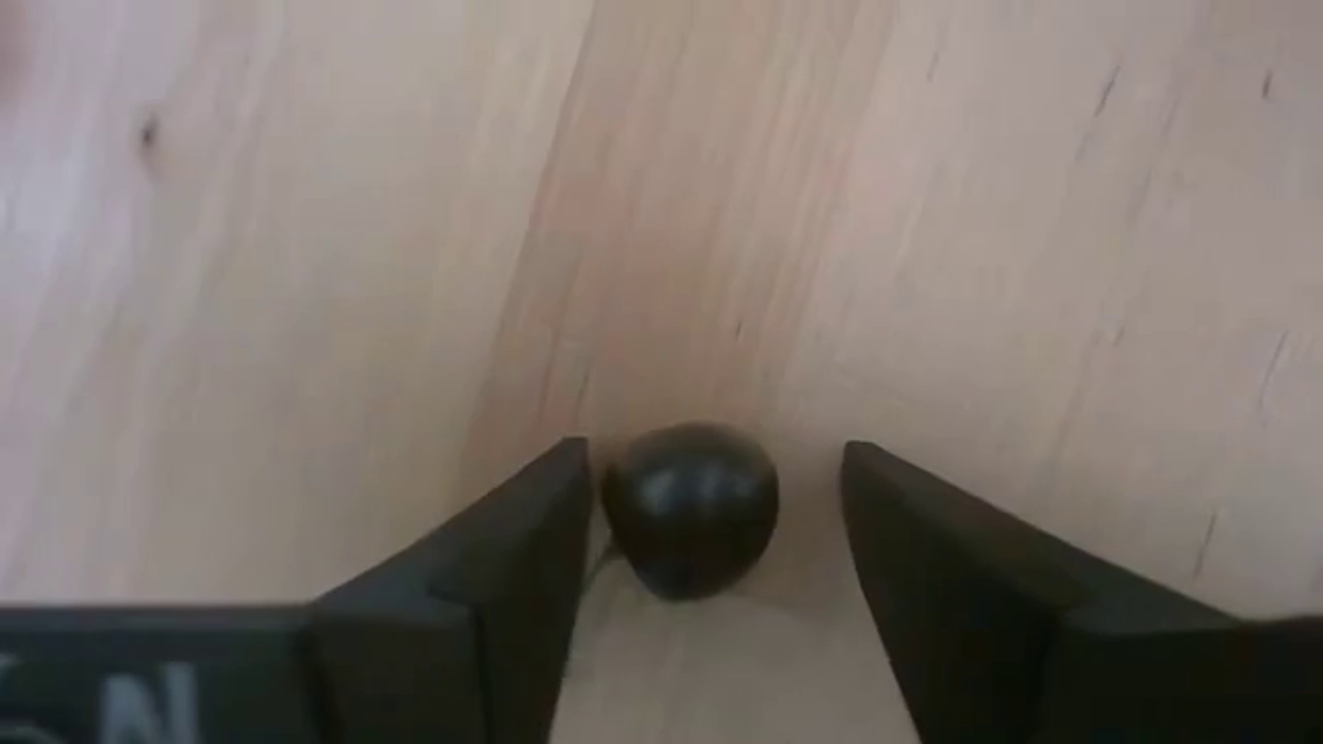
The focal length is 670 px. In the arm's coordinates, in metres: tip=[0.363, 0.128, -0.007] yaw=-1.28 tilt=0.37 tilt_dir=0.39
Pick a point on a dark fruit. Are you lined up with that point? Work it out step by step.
Dark fruit: pixel (691, 499)
Where the gripper would land: (725, 483)
Offset right in the picture ≈ -0.006 m
Offset up in the picture ≈ 0.000 m
Picture right, in the arm's axes = (cos(yaw), sin(yaw)) = (cos(-1.28), sin(-1.28)) = (0.287, -0.958)
Picture up, in the arm's axes = (-sin(yaw), cos(yaw)) = (0.958, 0.287)
Move = offset right × picture right + offset up × picture up = -0.006 × (0.287, -0.958) + 0.000 × (0.958, 0.287) = (-0.002, 0.006) m
New position = tip + move = (0.363, 0.128) + (-0.002, 0.006) = (0.361, 0.134) m
Distance to move = √((-0.002)² + 0.006²) = 0.006 m
Lined up (within 0.02 m)? 0.006 < 0.02, so yes
